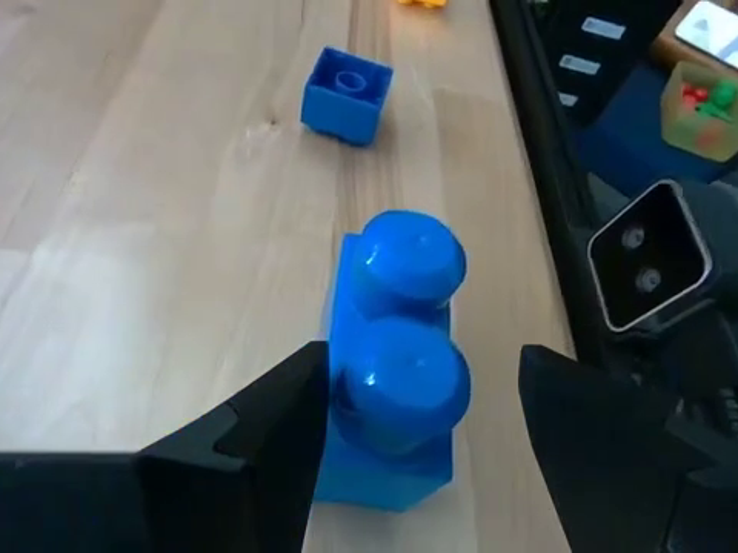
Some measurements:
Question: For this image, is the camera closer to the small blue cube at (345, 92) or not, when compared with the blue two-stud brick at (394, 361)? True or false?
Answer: False

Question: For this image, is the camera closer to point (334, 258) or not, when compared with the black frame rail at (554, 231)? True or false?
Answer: True

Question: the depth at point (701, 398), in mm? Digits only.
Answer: 152

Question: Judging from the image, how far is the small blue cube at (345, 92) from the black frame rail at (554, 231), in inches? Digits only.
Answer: 4.3

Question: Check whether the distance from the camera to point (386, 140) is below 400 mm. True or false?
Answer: True

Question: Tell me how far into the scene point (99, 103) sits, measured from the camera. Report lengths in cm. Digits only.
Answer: 19.8

